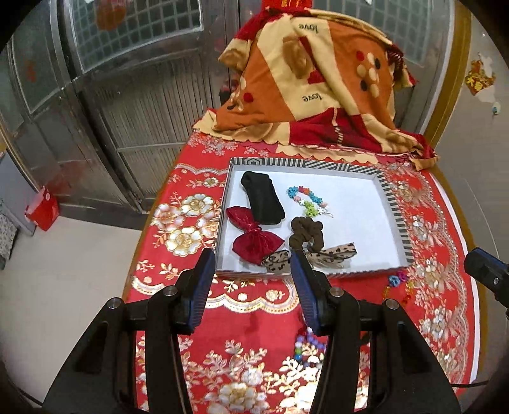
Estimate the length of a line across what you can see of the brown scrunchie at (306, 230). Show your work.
Actual span ≈ 4.7 cm
Edges: (293, 232), (323, 236)
Span in the image = sqrt((323 - 293)^2 + (236 - 232)^2) = 30 px
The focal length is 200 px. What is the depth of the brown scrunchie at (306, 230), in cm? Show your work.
Depth = focal length * actual span / span in the image = 200 * 4.7 / 30 = 31.3 cm
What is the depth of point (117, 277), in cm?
106.2
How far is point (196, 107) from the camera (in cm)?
70.5
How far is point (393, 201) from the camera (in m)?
0.318
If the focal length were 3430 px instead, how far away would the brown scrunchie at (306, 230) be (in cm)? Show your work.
Depth = focal length * actual span / span in the image = 3430 * 4.7 / 30 = 537.4 cm
